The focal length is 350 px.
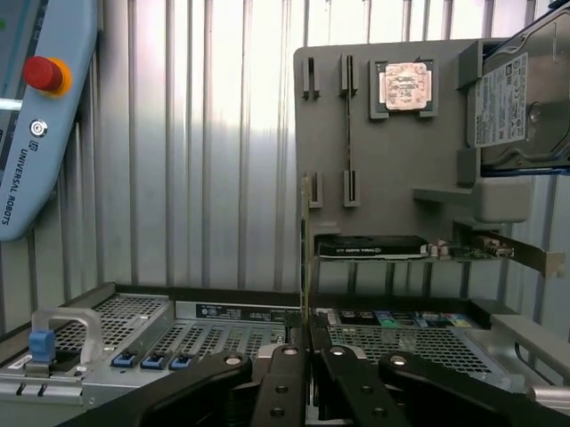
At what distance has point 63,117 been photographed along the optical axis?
33.3 cm

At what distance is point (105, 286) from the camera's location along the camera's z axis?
1.192 feet

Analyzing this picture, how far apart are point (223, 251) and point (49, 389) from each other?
192mm

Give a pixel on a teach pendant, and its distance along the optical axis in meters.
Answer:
(36,116), 0.334 meters

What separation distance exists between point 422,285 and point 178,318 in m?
0.261

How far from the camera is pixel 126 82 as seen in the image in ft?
1.197

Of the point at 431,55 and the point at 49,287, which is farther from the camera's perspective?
the point at 49,287

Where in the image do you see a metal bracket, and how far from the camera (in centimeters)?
[540,258], 24.9 centimeters

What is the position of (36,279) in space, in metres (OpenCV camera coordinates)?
(-0.279, 0.070, 0.391)

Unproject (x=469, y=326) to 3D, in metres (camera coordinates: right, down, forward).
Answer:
(0.177, 0.103, 0.331)

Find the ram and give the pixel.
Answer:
(306, 257)

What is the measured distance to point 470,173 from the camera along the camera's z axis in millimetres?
325

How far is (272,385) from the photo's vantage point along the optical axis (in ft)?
0.283

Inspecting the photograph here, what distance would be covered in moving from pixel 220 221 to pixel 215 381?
291 millimetres

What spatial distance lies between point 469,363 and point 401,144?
0.205 m

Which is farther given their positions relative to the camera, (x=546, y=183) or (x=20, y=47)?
(x=546, y=183)

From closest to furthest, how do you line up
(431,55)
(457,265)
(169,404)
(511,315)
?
(169,404) < (511,315) < (431,55) < (457,265)

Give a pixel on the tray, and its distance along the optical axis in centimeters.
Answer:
(393, 169), 35.3 centimeters

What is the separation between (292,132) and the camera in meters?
0.363

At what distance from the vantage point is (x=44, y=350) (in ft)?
0.735

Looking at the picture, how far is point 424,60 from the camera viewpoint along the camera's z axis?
0.332m
